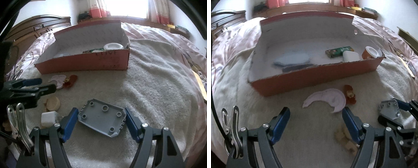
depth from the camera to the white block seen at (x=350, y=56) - 0.172 meters.
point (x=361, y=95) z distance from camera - 0.145 meters.
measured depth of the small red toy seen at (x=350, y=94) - 0.130 meters.
